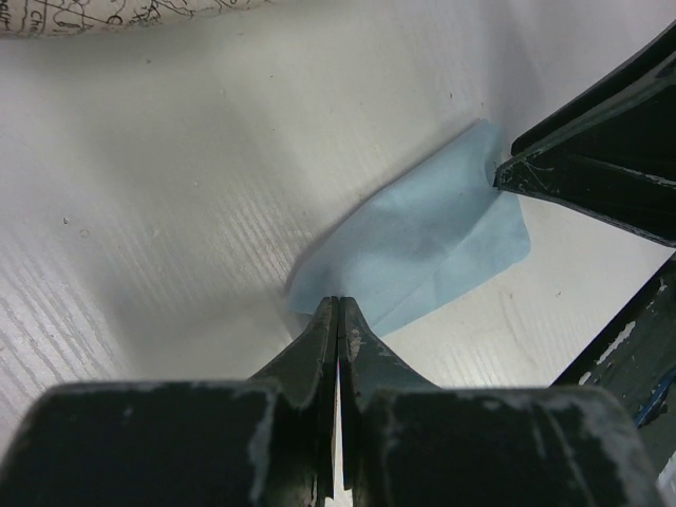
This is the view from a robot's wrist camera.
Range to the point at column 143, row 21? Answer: about 9.2 cm
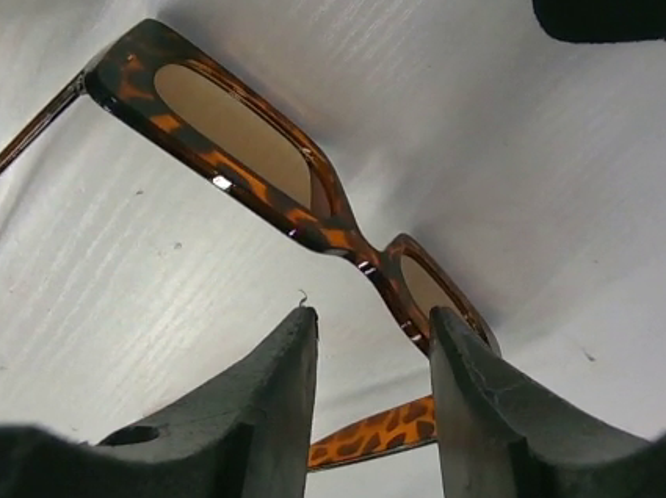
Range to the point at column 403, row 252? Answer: about 17.0 cm
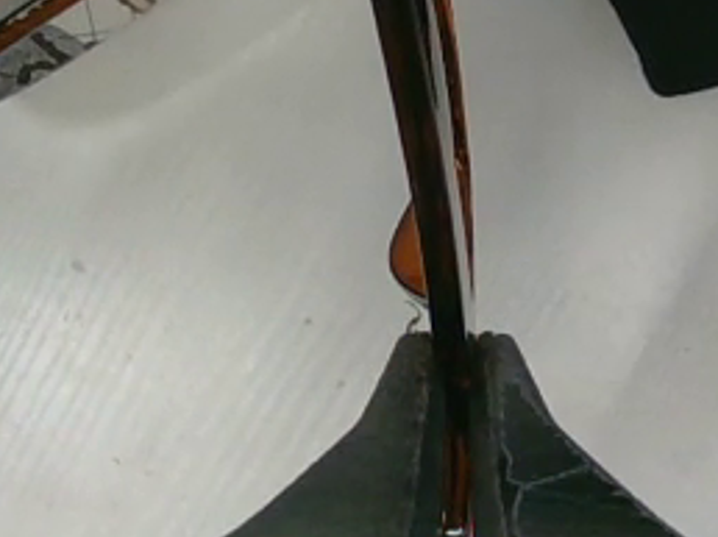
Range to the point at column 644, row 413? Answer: about 30.6 cm
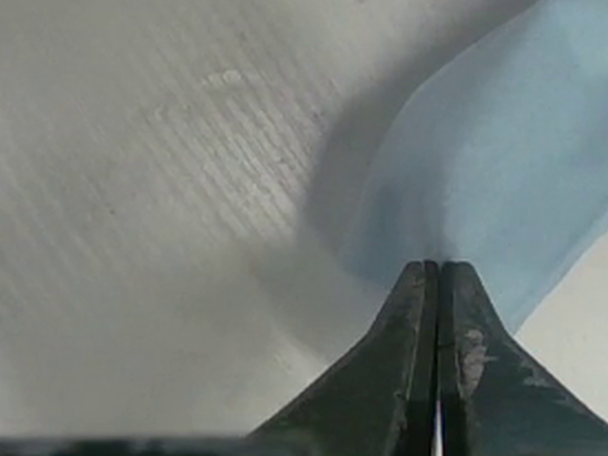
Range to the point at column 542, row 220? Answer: about 16.7 cm
